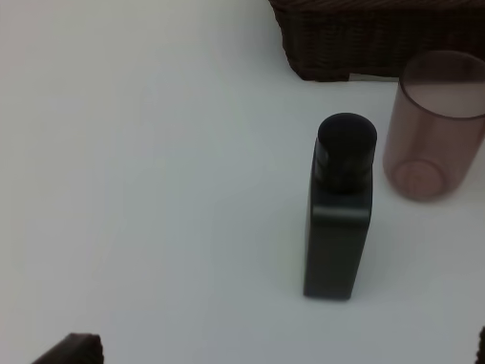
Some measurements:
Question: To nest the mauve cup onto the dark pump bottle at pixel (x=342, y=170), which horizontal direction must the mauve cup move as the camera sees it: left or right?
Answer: left

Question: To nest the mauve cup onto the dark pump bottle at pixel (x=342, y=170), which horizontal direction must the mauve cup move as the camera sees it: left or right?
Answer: left

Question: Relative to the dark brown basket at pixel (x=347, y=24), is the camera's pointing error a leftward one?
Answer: yes

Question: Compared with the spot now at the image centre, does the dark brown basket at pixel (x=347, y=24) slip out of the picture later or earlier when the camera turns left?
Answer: earlier

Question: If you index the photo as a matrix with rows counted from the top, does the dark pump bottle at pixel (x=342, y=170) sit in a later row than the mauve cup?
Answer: yes

